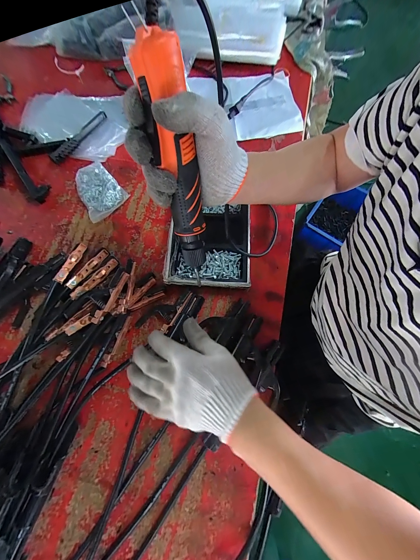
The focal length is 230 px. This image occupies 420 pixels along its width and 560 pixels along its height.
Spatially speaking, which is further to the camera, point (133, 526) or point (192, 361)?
point (133, 526)

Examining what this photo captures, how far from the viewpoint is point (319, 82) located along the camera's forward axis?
66.0cm

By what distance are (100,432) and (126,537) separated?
145mm

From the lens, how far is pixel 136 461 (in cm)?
35.9

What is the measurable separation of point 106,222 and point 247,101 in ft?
1.540

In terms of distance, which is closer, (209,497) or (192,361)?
(192,361)

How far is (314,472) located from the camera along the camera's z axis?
0.232m

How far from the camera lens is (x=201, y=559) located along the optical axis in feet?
1.062

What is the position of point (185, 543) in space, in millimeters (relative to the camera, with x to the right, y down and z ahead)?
(-35, 385, 330)

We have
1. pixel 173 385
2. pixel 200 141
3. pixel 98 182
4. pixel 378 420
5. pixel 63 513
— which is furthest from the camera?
pixel 98 182

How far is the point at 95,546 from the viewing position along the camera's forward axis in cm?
32.9

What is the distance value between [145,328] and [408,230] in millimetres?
402

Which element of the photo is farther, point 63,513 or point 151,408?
point 63,513

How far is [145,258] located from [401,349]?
424 mm

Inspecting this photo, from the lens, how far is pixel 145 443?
0.368 m

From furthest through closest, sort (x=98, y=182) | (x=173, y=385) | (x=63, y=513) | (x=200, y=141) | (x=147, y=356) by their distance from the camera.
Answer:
(x=98, y=182) > (x=63, y=513) > (x=147, y=356) > (x=173, y=385) > (x=200, y=141)

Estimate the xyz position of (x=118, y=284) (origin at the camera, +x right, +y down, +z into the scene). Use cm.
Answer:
(-15.3, 0.8, 37.8)

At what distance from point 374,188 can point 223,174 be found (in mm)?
196

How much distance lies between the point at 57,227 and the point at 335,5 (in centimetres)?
96.5

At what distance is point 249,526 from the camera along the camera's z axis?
33.3 centimetres

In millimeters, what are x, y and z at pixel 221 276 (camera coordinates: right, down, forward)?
(21, -6, 424)

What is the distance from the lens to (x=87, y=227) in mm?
482

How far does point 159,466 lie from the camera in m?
0.356
